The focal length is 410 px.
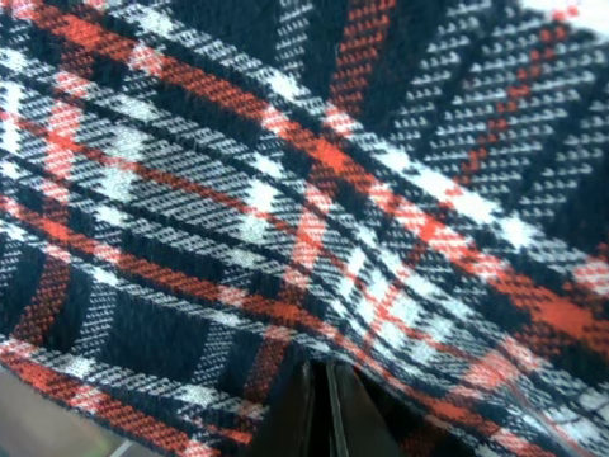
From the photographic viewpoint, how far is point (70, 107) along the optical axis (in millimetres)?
83

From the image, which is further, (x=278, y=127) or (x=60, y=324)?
(x=60, y=324)

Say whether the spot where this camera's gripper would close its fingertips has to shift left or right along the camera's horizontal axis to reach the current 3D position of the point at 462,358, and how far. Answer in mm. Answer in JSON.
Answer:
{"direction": "right", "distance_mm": 22}

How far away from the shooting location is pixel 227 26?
70 millimetres

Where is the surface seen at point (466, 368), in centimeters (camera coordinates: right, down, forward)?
(2.9, 2.5, 7.1)

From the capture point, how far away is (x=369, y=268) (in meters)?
0.074

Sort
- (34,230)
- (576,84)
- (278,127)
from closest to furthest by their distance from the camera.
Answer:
(576,84) < (278,127) < (34,230)

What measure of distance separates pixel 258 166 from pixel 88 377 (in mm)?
62

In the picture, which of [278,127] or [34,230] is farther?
[34,230]

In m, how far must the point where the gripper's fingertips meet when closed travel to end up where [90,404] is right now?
0.054

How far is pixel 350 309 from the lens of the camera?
81 mm

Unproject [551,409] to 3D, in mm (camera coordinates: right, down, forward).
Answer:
(40, 30, 64)

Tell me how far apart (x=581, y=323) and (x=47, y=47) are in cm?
10.3

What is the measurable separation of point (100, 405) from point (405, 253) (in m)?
0.077

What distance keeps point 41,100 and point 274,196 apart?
0.050 metres

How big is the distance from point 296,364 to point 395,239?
38 millimetres

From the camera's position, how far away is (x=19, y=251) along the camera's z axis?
97 millimetres

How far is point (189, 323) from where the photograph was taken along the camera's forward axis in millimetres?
92

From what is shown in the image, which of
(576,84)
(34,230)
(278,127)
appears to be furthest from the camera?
(34,230)

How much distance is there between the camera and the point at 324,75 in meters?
0.067

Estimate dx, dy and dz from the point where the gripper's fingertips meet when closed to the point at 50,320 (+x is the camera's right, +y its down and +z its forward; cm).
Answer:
(-6.4, -1.3, 0.2)

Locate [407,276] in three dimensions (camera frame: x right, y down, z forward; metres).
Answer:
(0.018, 0.008, 0.069)

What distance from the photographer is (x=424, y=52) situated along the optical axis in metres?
0.060

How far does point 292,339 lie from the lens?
0.091 m

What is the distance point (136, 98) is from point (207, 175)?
1.9cm
